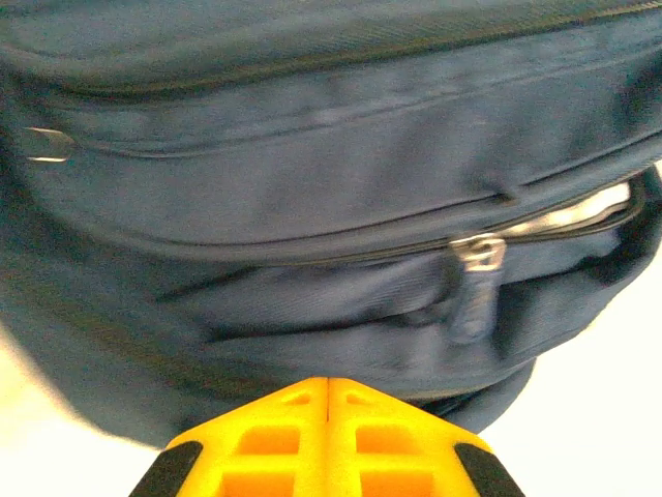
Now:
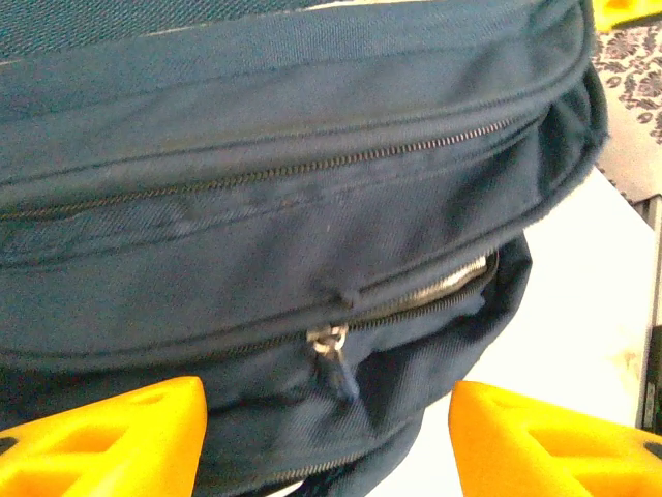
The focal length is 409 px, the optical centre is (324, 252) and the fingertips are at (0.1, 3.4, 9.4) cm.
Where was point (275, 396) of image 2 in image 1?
[399, 316]
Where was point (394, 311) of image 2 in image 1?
[536, 233]
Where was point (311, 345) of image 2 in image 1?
[451, 255]
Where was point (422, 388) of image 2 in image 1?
[549, 327]
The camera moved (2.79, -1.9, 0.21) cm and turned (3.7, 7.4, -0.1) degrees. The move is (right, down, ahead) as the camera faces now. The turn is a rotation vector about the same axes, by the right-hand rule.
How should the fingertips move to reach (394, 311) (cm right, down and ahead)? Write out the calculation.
Same point in image 1: (536, 233)
Lens distortion: small
Corrected for the turn = (536, 233) rotated by (-3.7, -7.4, 0.1) degrees = (473, 260)
Parallax in x = 473 - 394 = 79 px
Pixels from centre = 473 - 324 = 149 px
Depth = (focal length * move right - pixels from centre * move ahead) / parallax = (409 * 2.79 - 149 * 0.21) / 79 = (1141.11 - 31.29) / 79 = 1109.82 / 79 = 14.0 cm
Right of the camera = (x - centre x) * depth / focal length = (394 - 324) * 14.0 / 409 = 2.4 cm
Down from the camera = (y - centre y) * depth / focal length = (311 - 252) * 14.0 / 409 = 2.0 cm
From the fingertips = (right, down, depth) - fingertips = (2.4, 2.0, 14.0) - (0.1, 3.4, 9.4) = (2.3, -1.4, 4.6) cm
Would the fingertips close on that exact spot? no
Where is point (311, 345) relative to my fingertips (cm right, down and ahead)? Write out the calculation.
Same point in image 1: (451, 255)
Lens distortion: small
Corrected for the turn = (451, 255) rotated by (-3.7, -7.4, 0.1) degrees = (395, 281)
Parallax in x = 395 - 311 = 84 px
Pixels from centre = 395 - 324 = 71 px
Depth = (focal length * move right - pixels from centre * move ahead) / parallax = (409 * 2.79 - 71 * 0.21) / 84 = (1141.11 - 14.91) / 84 = 1126.2 / 84 = 13.4 cm
Right of the camera = (x - centre x) * depth / focal length = (311 - 324) * 13.4 / 409 = -0.4 cm
Down from the camera = (y - centre y) * depth / focal length = (345 - 252) * 13.4 / 409 = 3.0 cm
From the fingertips = (right, down, depth) - fingertips = (-0.4, 3.0, 13.4) - (0.1, 3.4, 9.4) = (-0.5, -0.4, 4.0) cm
Would the fingertips close on that exact spot? no
